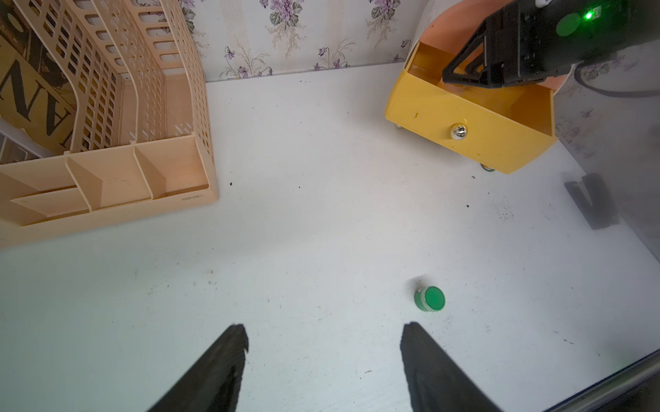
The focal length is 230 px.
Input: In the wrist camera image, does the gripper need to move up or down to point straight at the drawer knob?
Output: up
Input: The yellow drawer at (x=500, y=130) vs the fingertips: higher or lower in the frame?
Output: higher
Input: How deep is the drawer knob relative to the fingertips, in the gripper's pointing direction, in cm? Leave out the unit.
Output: 28.4
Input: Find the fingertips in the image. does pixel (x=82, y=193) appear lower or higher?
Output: higher
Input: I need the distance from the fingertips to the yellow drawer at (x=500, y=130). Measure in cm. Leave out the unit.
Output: 36.3
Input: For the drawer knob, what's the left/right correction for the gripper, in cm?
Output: right 19.5
